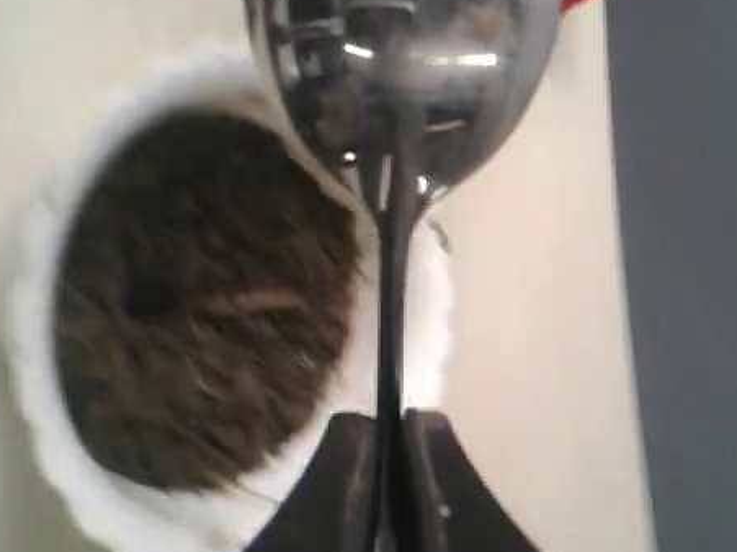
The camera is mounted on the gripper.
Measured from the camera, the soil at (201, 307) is 22.5 cm away.
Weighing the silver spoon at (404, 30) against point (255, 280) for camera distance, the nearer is the silver spoon at (404, 30).
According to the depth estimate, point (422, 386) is 23.1 cm from the camera.
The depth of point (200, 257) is 22.3 cm.
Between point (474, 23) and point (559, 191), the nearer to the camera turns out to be point (474, 23).
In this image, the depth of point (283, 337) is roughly 23.7 cm.
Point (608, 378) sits 45.7 cm from the camera.
